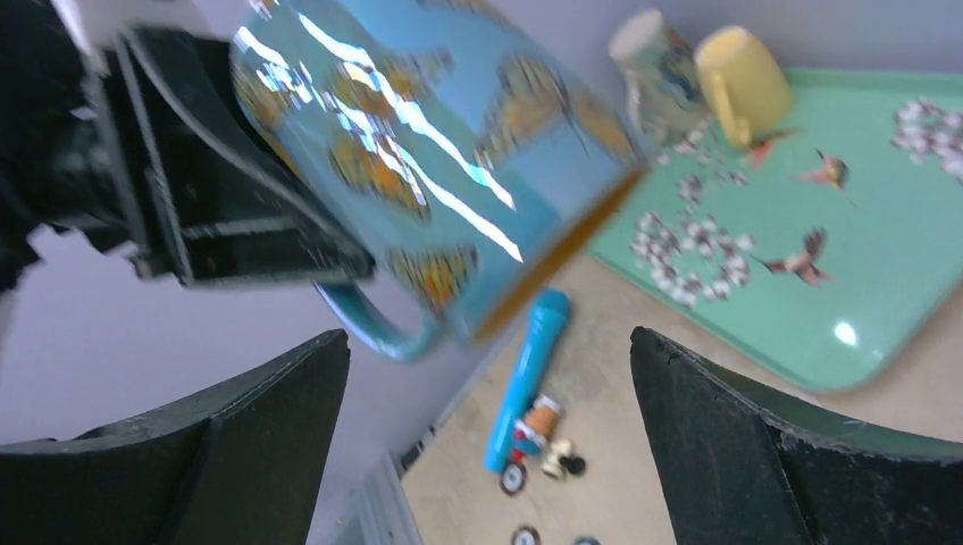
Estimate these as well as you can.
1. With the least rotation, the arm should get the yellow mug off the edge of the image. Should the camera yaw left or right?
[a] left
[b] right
a
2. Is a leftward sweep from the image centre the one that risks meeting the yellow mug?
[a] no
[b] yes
a
